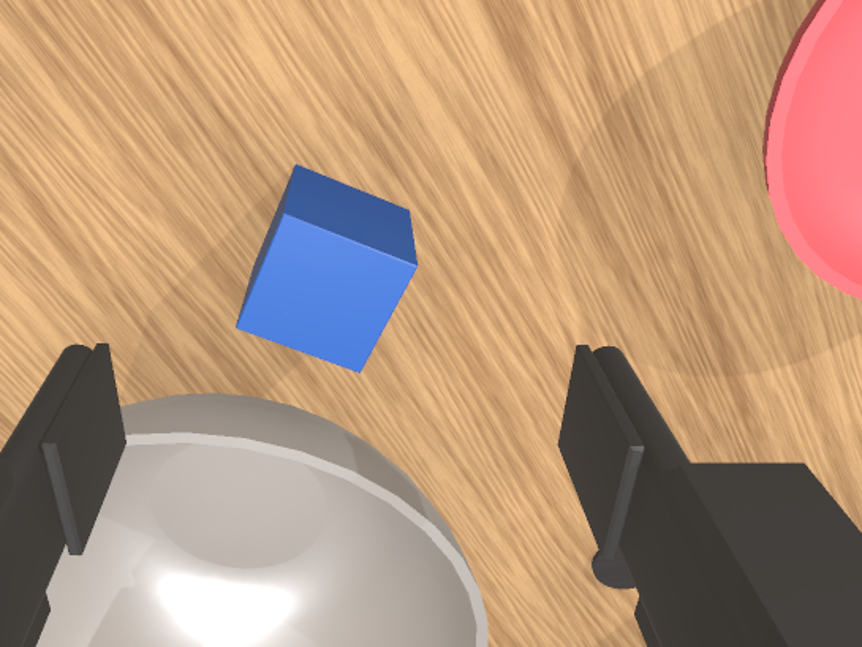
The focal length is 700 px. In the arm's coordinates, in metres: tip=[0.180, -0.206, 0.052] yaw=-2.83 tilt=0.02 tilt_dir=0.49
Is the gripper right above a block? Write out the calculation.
Block: at (329, 271)
Spot straight below the gripper: (345, 303)
Offset right in the picture ≈ -0.004 m
Offset up in the picture ≈ 0.009 m
Picture right, in the arm's axes = (cos(yaw), sin(yaw)) = (cos(-2.83), sin(-2.83)) = (-0.952, -0.307)
Picture up, in the arm's axes = (-sin(yaw), cos(yaw)) = (0.307, -0.952)
Move = offset right × picture right + offset up × picture up = -0.004 × (-0.952, -0.307) + 0.009 × (0.307, -0.952) = (0.007, -0.007) m
Goal = tip + move = (0.180, -0.206) + (0.007, -0.007) = (0.187, -0.213) m
Length of the move = √(0.007² + (-0.007)²) = 0.010 m
Lined up (within 0.02 m)? 0.010 < 0.02, so yes
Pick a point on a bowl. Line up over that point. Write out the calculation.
Bowl: at (260, 540)
Spot straight below the gripper: (345, 303)
Offset right in the picture ≈ -0.029 m
Offset up in the picture ≈ -0.110 m
Picture right, in the arm's axes = (cos(yaw), sin(yaw)) = (cos(-2.83), sin(-2.83)) = (-0.952, -0.307)
Picture up, in the arm's axes = (-sin(yaw), cos(yaw)) = (0.307, -0.952)
Move = offset right × picture right + offset up × picture up = -0.029 × (-0.952, -0.307) + (-0.110) × (0.307, -0.952) = (-0.006, 0.114) m
Goal = tip + move = (0.180, -0.206) + (-0.006, 0.114) = (0.174, -0.092) m
Length of the move = √((-0.006)² + 0.114²) = 0.114 m
Lined up before the move (within 0.02 m)? 0.114 ≥ 0.02, so no
